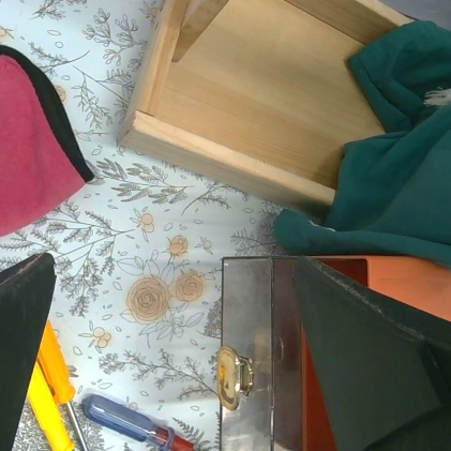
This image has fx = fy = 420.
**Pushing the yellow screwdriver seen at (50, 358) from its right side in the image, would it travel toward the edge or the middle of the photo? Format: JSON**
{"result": "the edge"}

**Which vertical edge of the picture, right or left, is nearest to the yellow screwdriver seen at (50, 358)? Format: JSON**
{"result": "left"}

